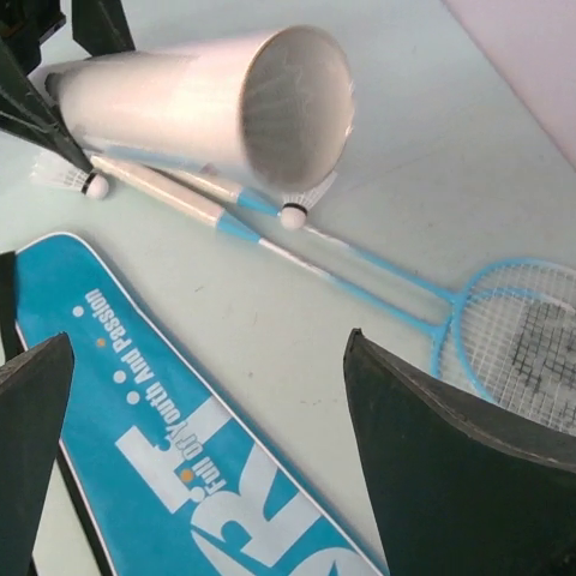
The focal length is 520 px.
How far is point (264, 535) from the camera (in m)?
0.453
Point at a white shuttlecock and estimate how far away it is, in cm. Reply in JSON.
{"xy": [53, 173], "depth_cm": 59.0}
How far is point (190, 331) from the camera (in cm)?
53.0
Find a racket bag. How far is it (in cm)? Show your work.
Position in the image: (195, 507)
Endpoints: (79, 514), (216, 390)
Size in the image = √((216 - 79)² + (514 - 390)²) = 185 px
Real size ≈ 16.5 cm
Distance from the camera = focal length · real size / size in the image = 520 · 16.5 / 185 = 46.4 cm
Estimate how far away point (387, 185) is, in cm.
59.3
